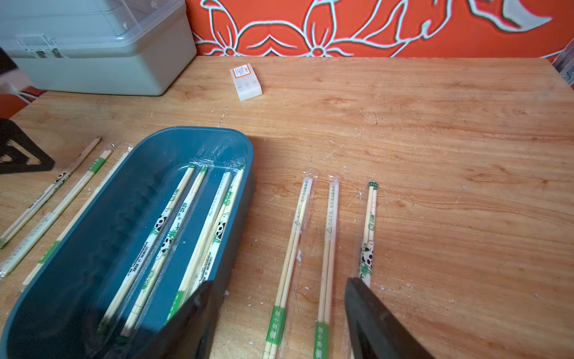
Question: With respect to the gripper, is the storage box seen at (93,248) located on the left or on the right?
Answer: left

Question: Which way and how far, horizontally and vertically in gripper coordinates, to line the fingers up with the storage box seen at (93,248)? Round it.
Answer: 20 centimeters to the left / 7 centimeters down

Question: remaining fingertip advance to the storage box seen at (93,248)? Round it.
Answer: ~10 centimeters

